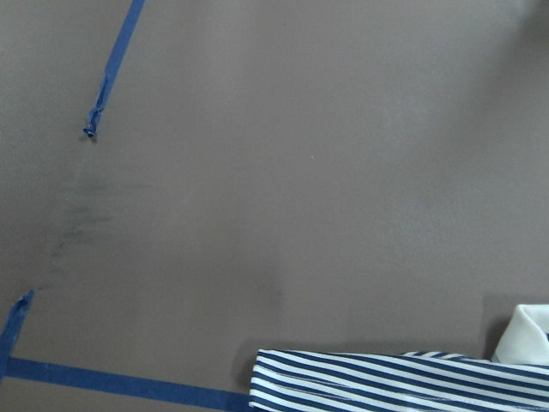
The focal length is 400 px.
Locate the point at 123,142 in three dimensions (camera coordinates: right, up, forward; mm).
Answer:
(-105, 46, 278)

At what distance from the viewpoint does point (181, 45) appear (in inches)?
12.37

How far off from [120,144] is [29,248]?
0.288 feet

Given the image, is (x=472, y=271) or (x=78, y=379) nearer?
(x=78, y=379)

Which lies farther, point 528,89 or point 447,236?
point 528,89

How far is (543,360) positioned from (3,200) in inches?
13.82

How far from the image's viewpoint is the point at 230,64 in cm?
31.2

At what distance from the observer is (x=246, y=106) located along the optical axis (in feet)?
0.985

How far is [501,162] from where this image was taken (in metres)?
0.306

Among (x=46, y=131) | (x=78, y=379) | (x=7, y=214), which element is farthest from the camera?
(x=46, y=131)

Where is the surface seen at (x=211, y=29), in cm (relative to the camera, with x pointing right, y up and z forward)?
(-5.1, 14.5, 32.3)

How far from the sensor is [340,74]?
0.321 meters

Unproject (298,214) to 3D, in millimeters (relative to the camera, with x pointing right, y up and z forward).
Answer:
(16, -4, 273)

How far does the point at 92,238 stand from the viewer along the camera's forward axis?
25.2cm

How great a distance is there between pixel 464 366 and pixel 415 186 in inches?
4.81

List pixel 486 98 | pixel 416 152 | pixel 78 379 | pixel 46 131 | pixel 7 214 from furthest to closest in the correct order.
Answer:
pixel 486 98, pixel 416 152, pixel 46 131, pixel 7 214, pixel 78 379

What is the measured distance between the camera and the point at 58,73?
0.293 m

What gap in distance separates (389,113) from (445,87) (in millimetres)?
59

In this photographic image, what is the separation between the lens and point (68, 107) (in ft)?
0.930

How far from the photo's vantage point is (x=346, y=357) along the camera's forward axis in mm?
238

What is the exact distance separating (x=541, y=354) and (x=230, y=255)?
201mm

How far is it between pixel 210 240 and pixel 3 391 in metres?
0.139

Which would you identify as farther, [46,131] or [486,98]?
[486,98]
